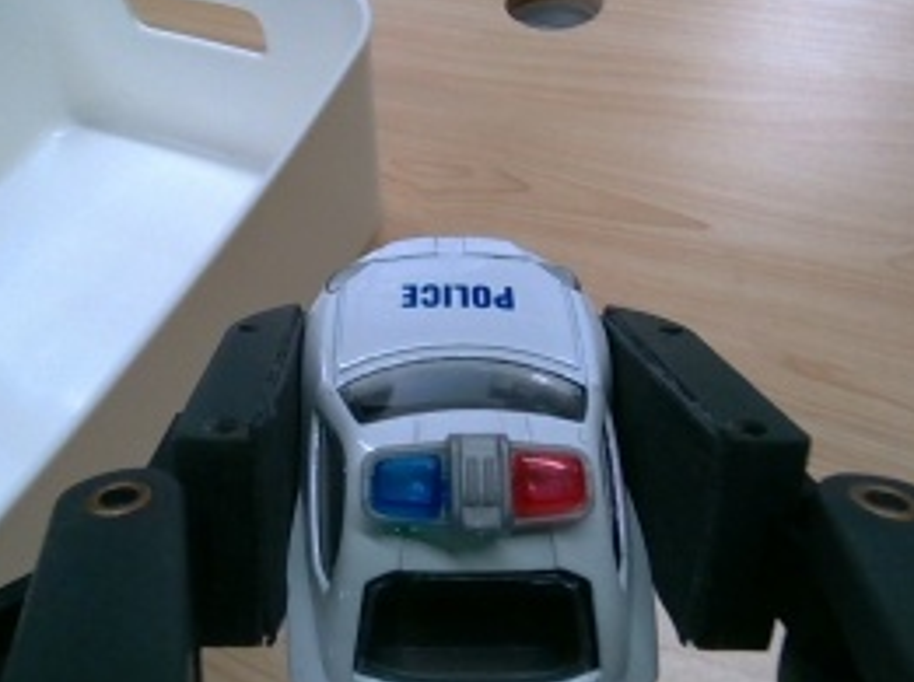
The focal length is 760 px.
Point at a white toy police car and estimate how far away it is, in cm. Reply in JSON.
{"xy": [474, 631], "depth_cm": 7.9}
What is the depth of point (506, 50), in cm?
37.1
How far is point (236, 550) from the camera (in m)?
0.075
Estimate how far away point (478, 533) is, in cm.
7.7
